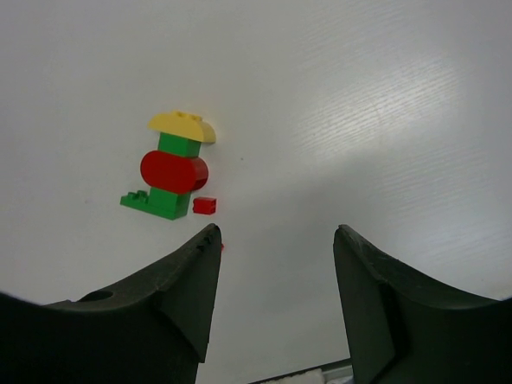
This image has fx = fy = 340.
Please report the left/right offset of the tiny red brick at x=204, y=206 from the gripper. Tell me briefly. Close to 3.0 inches left.
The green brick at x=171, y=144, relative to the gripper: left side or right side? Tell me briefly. Left.
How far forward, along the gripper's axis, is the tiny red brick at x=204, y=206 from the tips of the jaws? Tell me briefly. 5.1 inches more.
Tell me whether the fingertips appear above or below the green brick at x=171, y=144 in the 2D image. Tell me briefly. The fingertips appear below the green brick at x=171, y=144 in the 2D image.
